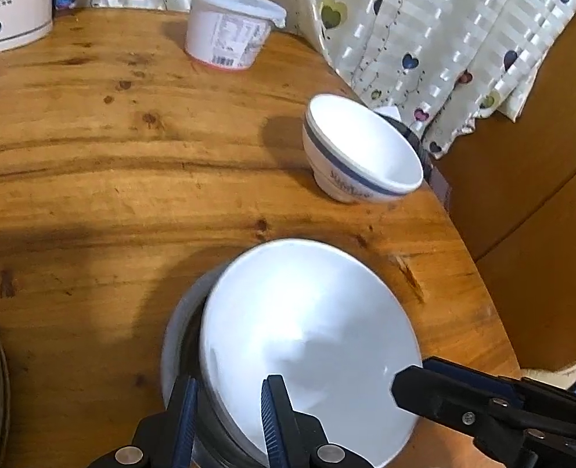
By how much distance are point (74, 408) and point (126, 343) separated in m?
0.04

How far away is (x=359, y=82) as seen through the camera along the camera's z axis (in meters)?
0.86

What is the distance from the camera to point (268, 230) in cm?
25.7

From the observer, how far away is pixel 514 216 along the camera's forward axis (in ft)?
2.81

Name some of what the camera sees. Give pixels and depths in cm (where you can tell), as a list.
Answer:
- white bowl (305, 337): 17.5 cm
- steel bowl (180, 354): 13.6 cm
- blue band (355, 176)
- round wooden table (90, 162): 22.8 cm
- white lidded tub (229, 26): 34.6 cm

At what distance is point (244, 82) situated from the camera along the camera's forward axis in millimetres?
393

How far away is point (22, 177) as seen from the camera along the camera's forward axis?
0.20 meters

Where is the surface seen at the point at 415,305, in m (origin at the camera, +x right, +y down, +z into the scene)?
(0.108, 0.055, 0.281)

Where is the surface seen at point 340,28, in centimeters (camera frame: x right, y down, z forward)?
(12.3, -42.3, 64.2)

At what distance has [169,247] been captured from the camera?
0.701 ft

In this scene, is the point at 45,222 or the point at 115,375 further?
the point at 45,222

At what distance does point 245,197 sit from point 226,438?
183 mm

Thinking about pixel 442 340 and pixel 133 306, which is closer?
pixel 133 306

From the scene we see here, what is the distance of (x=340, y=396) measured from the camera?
164 millimetres

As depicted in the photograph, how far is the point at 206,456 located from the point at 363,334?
103 millimetres

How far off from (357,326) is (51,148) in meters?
0.25

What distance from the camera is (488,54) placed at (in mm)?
722

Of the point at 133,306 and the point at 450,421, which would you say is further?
the point at 133,306
